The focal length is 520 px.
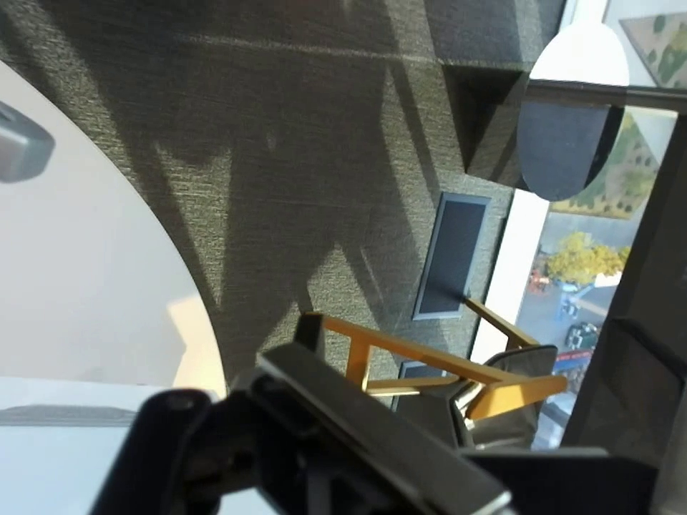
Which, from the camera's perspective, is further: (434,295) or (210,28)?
(434,295)

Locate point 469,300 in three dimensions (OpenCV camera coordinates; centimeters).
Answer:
(44.8, 15.5, 185.3)

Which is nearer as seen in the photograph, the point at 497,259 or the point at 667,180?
the point at 667,180

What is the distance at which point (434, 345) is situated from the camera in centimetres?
186.4

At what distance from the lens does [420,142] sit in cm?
153.8

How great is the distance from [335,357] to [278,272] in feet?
1.192

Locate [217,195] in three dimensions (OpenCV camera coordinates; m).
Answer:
(-0.297, -0.147, 1.265)

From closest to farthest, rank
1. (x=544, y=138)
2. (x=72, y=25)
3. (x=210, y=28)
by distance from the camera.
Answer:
1. (x=72, y=25)
2. (x=210, y=28)
3. (x=544, y=138)

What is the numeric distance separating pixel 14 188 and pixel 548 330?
6.956ft

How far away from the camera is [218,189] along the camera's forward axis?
1.263 metres

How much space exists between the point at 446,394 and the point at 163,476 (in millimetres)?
1256

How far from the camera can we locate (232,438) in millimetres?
106

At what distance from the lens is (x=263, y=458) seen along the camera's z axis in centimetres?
11.0

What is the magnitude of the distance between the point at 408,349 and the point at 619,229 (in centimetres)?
122.0

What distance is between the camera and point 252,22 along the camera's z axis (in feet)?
3.888

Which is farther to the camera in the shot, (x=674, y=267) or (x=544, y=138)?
(x=544, y=138)

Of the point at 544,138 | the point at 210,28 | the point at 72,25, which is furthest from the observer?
the point at 544,138

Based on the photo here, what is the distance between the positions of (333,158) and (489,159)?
0.599 meters

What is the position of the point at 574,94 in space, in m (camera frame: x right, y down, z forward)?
(0.625, -0.441, 1.398)

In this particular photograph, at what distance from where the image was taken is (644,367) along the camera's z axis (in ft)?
0.446

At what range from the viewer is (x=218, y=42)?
1.160 meters

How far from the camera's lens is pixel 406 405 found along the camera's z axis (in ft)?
4.838

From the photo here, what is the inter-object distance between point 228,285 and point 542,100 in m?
0.941
